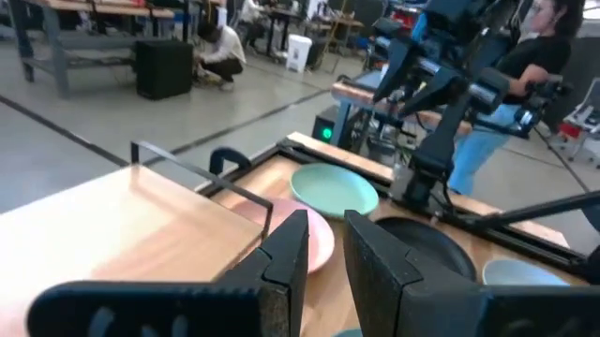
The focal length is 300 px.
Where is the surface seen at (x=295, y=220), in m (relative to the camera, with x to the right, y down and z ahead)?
(-0.002, 0.015, 0.093)

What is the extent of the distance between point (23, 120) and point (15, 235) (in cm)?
282.6

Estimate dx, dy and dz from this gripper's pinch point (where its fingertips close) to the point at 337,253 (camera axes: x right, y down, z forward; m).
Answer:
(0.052, 0.126, 0.425)

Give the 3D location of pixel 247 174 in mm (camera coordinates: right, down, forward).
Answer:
(-125, 8, 705)

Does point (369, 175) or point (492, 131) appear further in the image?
point (492, 131)

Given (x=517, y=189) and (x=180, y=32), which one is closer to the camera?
(x=517, y=189)

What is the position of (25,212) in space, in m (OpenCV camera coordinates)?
(-0.257, 0.039, 0.280)

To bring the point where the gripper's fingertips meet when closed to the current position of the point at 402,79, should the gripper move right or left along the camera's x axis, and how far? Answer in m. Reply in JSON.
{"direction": "right", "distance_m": 0.121}

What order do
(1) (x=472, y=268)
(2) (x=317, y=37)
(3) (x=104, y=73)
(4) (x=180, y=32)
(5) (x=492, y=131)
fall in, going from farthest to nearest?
(2) (x=317, y=37), (4) (x=180, y=32), (3) (x=104, y=73), (5) (x=492, y=131), (1) (x=472, y=268)

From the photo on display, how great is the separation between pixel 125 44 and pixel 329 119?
94.70 inches

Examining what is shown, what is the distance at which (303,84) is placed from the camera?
16.580ft

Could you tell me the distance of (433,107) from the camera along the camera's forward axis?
0.37 meters

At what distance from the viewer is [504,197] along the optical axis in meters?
2.92

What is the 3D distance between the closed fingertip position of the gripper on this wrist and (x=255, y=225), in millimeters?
234

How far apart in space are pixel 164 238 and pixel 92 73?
411.4 centimetres

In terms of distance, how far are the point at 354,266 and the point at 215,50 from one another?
4.16 meters

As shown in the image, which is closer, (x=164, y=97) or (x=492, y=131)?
(x=492, y=131)

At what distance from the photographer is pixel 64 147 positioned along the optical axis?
2.10 meters

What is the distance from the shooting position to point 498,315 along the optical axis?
0.04 meters

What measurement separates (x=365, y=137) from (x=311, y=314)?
7.081ft

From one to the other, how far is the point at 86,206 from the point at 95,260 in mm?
79

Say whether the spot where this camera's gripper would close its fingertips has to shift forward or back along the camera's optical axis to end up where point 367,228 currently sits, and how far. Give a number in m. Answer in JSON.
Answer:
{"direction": "back", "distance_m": 0.021}

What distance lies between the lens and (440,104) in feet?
1.21

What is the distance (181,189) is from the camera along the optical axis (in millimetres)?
359

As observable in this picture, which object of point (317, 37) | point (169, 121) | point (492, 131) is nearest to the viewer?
point (492, 131)

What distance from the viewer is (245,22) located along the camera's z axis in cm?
534.4

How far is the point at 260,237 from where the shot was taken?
12.76 inches
